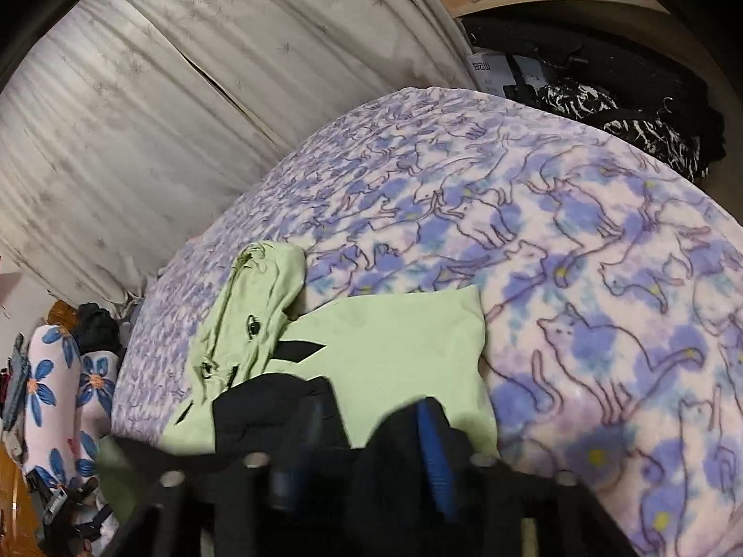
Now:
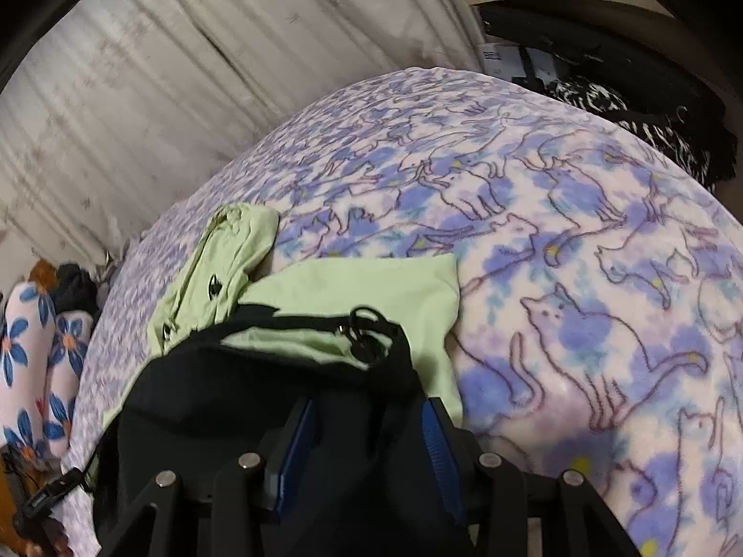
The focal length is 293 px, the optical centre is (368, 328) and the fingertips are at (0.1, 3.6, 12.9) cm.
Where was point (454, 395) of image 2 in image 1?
[489, 409]
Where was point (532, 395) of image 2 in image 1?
[552, 402]
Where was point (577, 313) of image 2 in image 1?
[586, 328]
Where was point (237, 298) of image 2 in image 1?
[278, 336]
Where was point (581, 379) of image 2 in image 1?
[592, 384]
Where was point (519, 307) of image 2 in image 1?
[536, 327]
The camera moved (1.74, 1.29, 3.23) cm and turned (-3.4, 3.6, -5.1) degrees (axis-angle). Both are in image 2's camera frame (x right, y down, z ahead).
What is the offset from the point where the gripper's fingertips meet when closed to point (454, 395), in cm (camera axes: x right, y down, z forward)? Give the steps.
Same point in image 1: (489, 409)
Lens distortion: small
Without the rotation = (489, 409) rotated by (3.4, -3.6, 5.1) degrees = (460, 398)
Disparity in x = 460 - 454 = 6 px, too small to triangulate
Estimated depth: about 15.9 cm
Right of the camera: about 4.9 cm
Down from the camera: about 3.8 cm
From the fingertips = (right, down, depth) - fingertips = (4.9, 3.8, 15.9) - (0.1, 3.6, 12.9) = (4.8, 0.2, 3.0) cm
Between the fingers? no
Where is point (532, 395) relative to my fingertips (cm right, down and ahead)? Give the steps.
Same point in image 1: (552, 402)
Lens distortion: too large to triangulate
Estimated depth: about 14.8 cm
Right of the camera: about 9.5 cm
Down from the camera: about 3.9 cm
From the fingertips = (right, down, depth) - fingertips = (9.5, 3.9, 14.8) - (0.1, 3.6, 12.9) = (9.4, 0.3, 1.9) cm
Between the fingers? no
